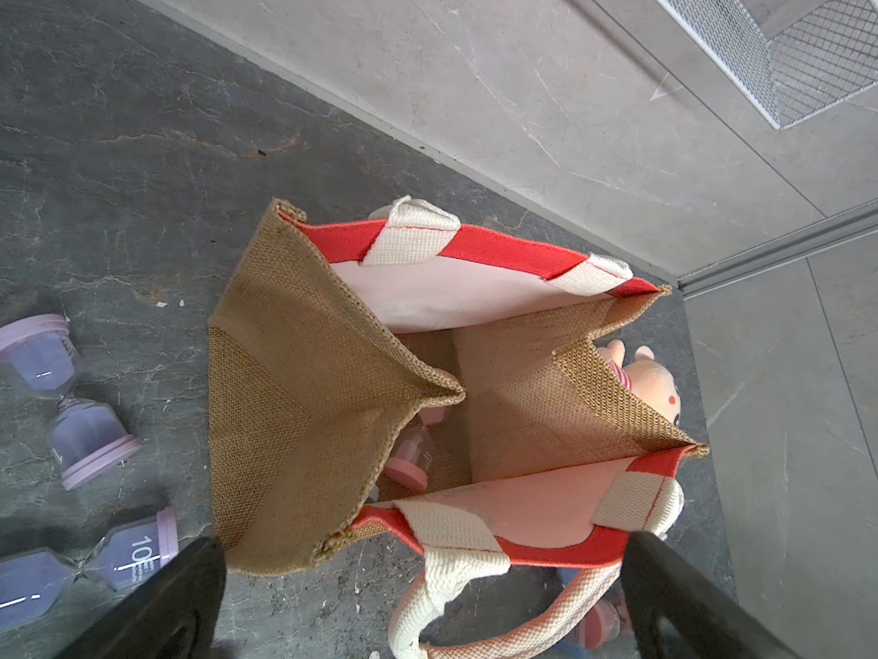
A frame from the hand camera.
Measured sideways from the fingers, the position of the canvas bag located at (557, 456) is 10.1 centimetres right.
Counting only the direction the gripper points, the canvas bag is ahead of the jaw tips by 17.4 centimetres.
